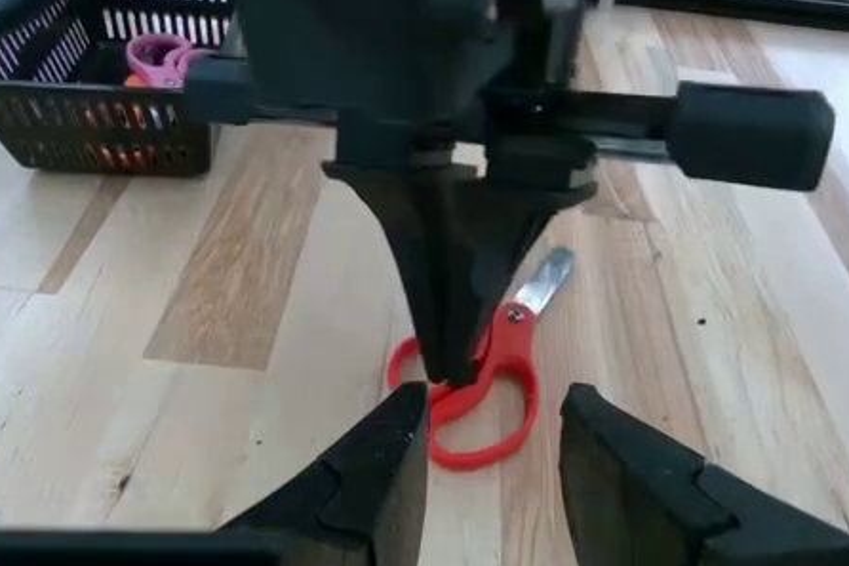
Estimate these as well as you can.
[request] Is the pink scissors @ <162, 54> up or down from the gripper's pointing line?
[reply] up
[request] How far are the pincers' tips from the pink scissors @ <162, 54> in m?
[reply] ~0.362m
